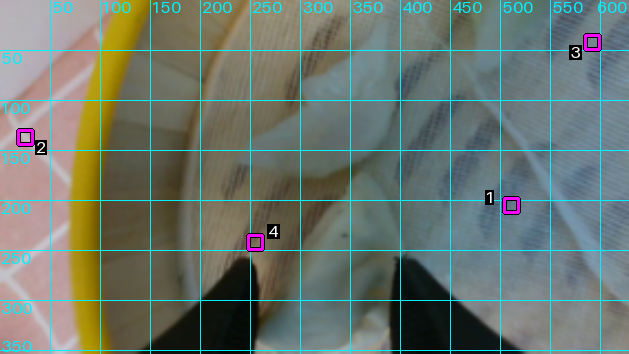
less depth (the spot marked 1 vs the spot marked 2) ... The spot marked 1.
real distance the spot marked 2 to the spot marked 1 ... 16.4 cm.
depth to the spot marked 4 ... 12.3 cm.
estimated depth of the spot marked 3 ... 11.7 cm.
